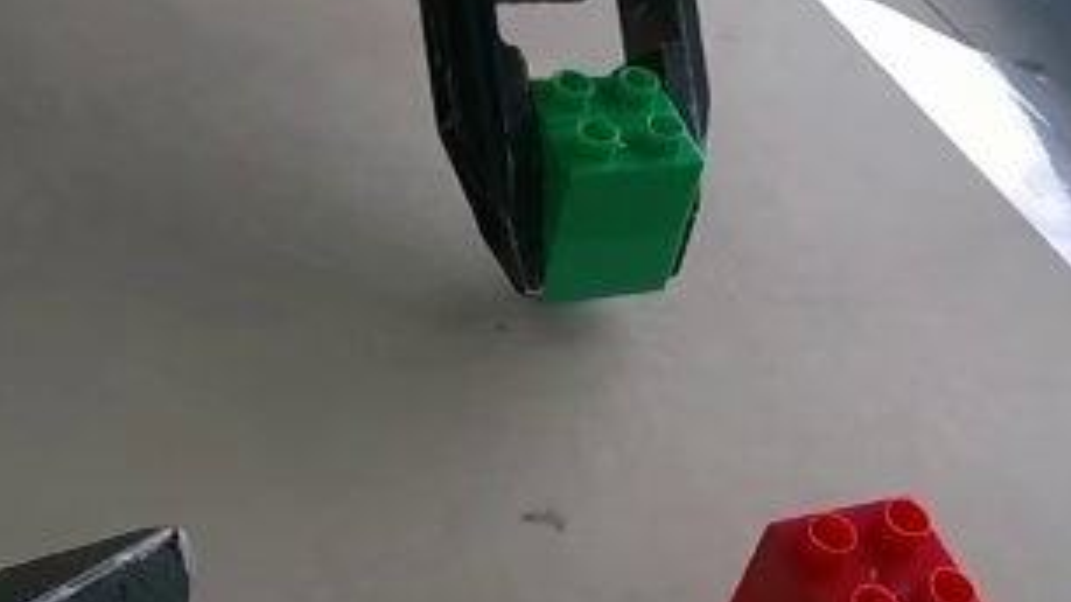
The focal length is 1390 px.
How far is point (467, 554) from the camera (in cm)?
25.6
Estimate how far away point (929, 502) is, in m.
0.285
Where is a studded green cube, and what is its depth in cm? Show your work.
Location: (624, 166)
Edges: (615, 75), (626, 292)
Size in pixels = sqrt((626 - 615)^2 + (292 - 75)^2) = 217 px
Real size: about 4.5 cm
Depth = focal length * real size / size in pixels = 1390 * 4.5 / 217 = 28.8 cm
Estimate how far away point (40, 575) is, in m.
0.086
